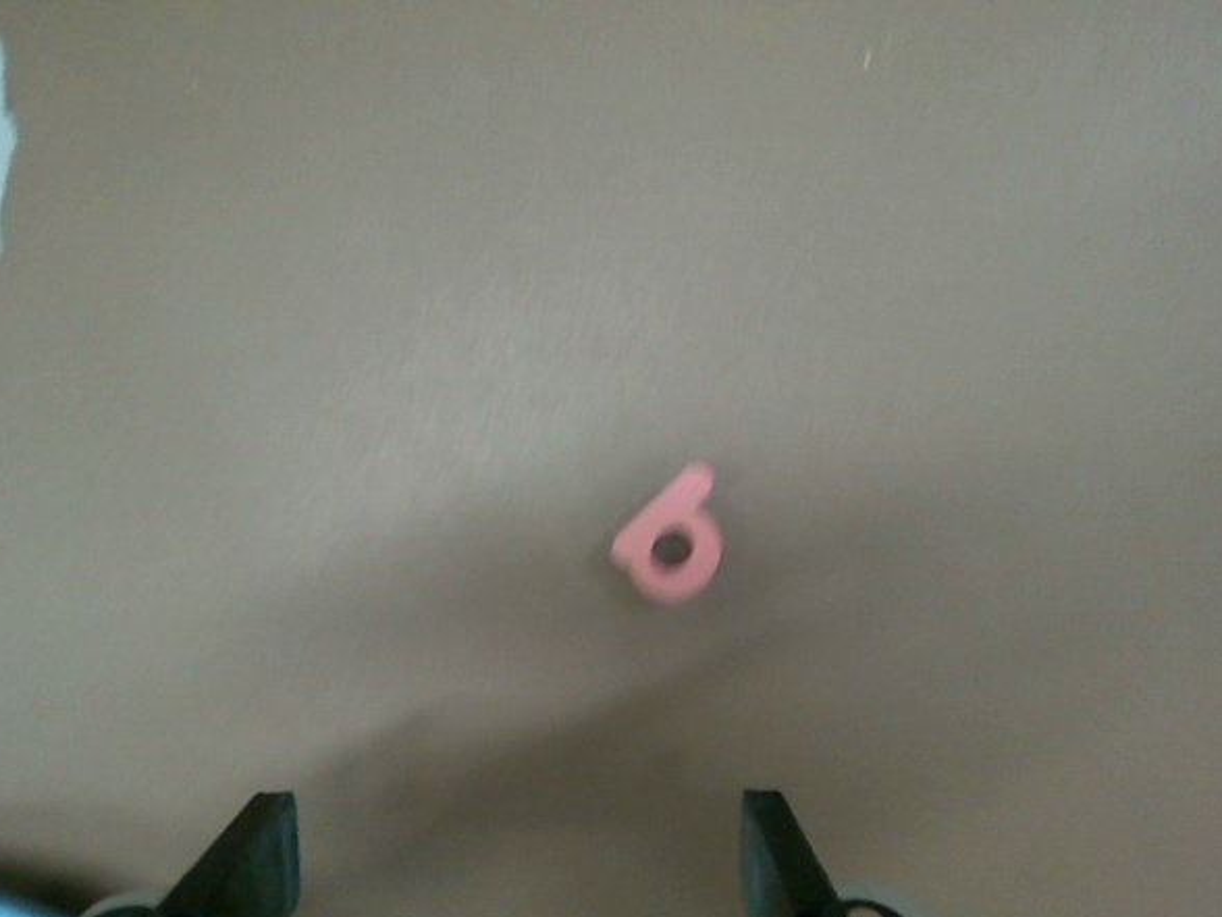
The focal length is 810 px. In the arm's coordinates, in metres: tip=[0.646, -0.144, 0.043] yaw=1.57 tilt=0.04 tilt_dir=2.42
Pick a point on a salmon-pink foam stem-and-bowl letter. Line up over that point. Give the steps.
Salmon-pink foam stem-and-bowl letter: at (674, 514)
Where the gripper would land: (528, 730)
Error right in the image ≈ 0.039 m
Error up in the image ≈ 0.057 m
Image right, in the arm's axes = (cos(yaw), sin(yaw)) = (cos(1.57), sin(1.57)) = (0.001, 1.000)
Image up, in the arm's axes = (-sin(yaw), cos(yaw)) = (-1.000, 0.001)
Move = error right × image right + error up × image up = 0.039 × (0.001, 1.000) + 0.057 × (-1.000, 0.001) = (-0.057, 0.039) m
Target = tip + move = (0.646, -0.144) + (-0.057, 0.039) = (0.589, -0.105) m
Distance to move = √((-0.057)² + 0.039²) = 0.069 m
Lined up before the move (within 0.02 m)? 0.069 ≥ 0.02, so no
